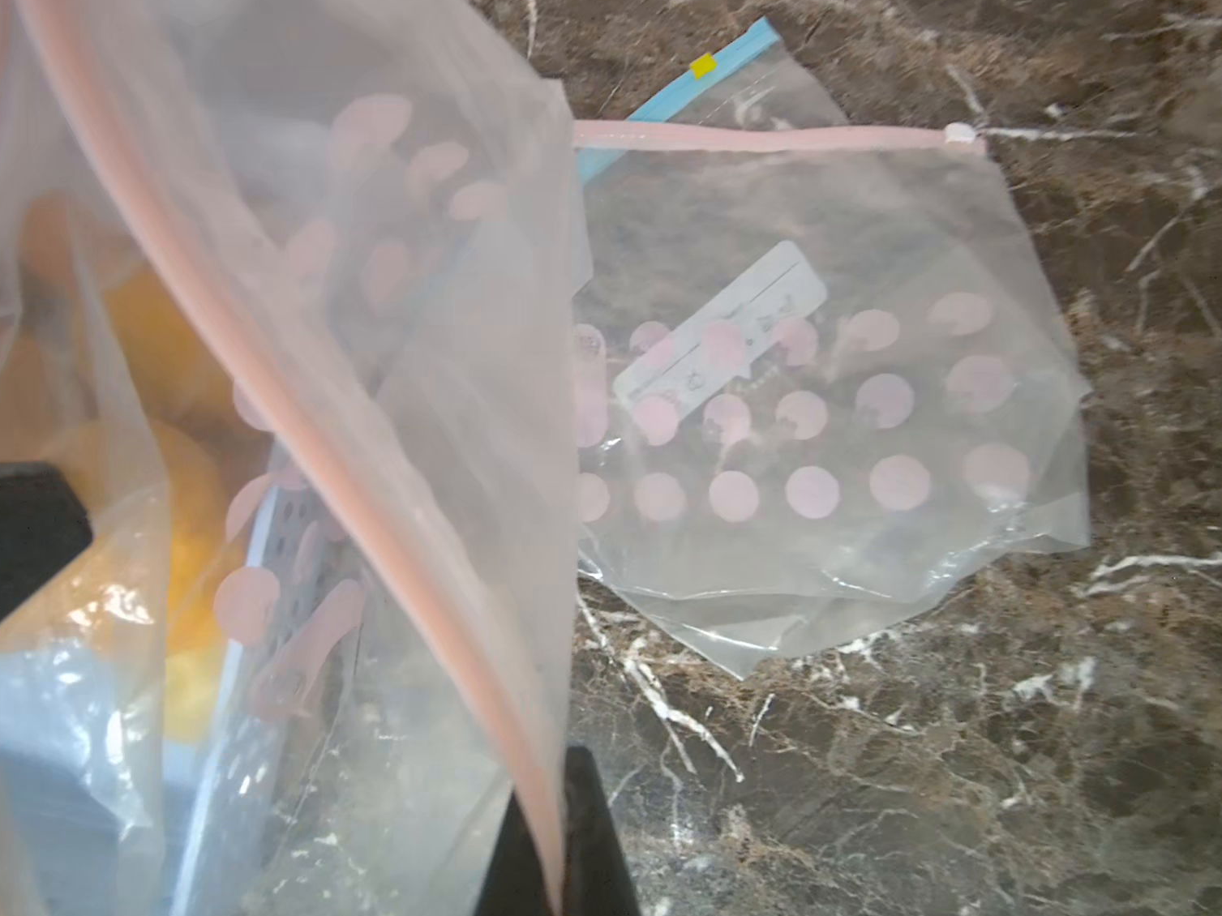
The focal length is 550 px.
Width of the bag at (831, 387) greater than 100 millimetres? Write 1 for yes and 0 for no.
1
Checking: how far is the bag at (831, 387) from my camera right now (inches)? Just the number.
11.5
